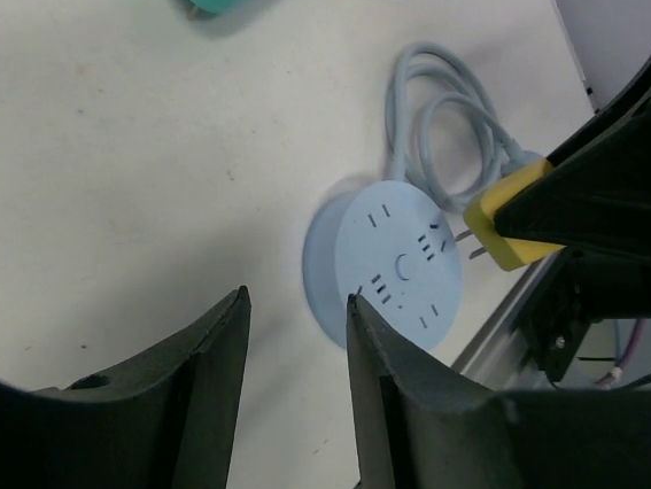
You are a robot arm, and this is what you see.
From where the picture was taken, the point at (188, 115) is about 8.6 inches away.
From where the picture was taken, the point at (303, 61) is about 10.5 inches away.
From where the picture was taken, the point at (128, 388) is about 2.8 inches away.
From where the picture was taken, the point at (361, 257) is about 9.2 inches away.
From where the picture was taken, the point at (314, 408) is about 9.4 inches away.
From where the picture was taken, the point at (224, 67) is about 9.2 inches away.
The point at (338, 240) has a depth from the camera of 8.9 inches.
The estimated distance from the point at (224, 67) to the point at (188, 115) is 1.4 inches.
